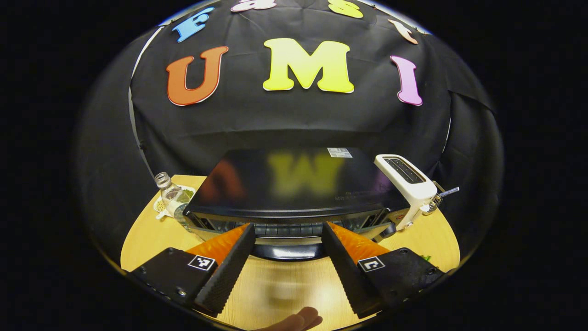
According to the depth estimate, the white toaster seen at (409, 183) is 242 mm from the camera.
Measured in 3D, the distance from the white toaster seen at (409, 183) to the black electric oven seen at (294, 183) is 253 mm.
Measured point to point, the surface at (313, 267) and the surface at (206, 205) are 247 mm apart.
